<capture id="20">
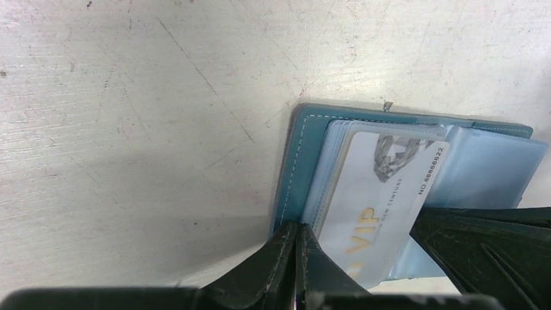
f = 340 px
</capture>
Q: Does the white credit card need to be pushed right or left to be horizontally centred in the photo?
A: left
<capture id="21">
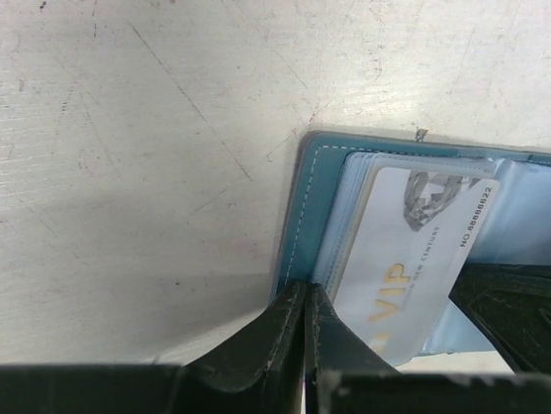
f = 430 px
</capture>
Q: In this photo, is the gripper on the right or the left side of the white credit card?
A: left
